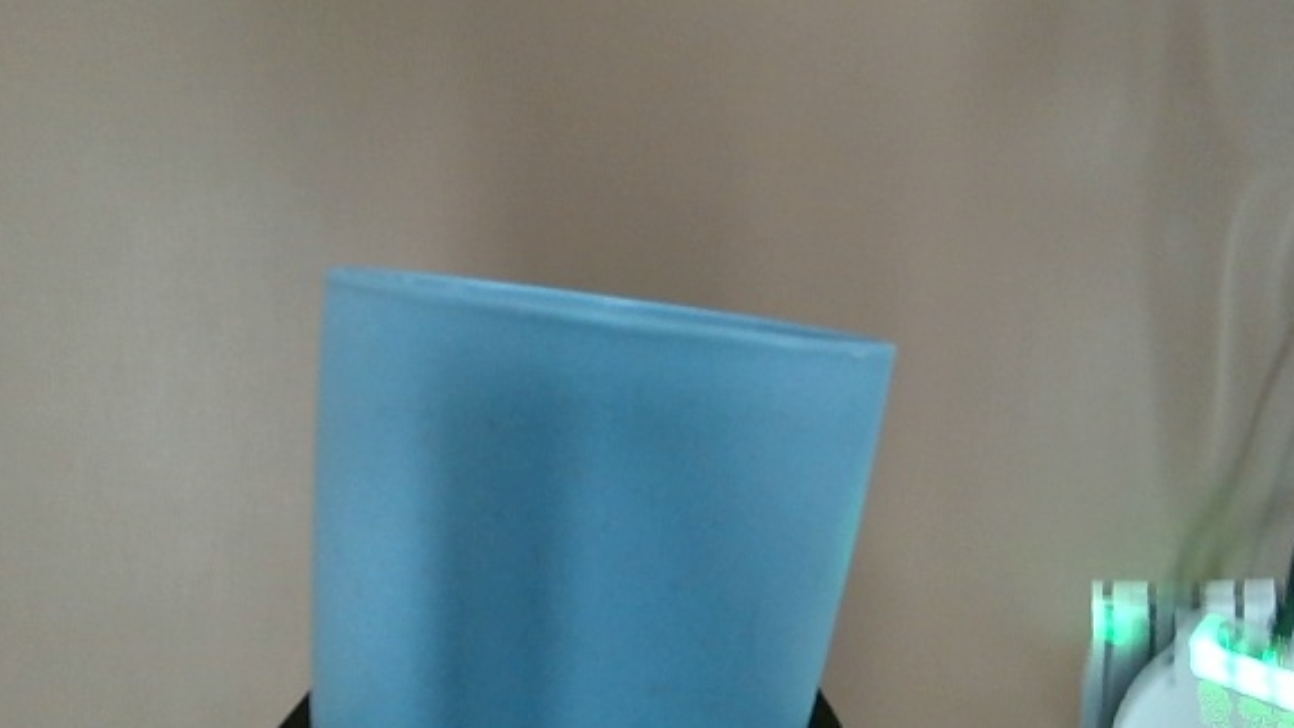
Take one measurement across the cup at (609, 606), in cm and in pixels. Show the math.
True span ≈ 7.0 cm
Endpoints: (314, 580), (830, 627)
Apparent span = √((830 - 314)² + (627 - 580)²) = 518 px
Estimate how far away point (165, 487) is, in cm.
40.5
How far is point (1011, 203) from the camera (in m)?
0.537
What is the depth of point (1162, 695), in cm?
52.4
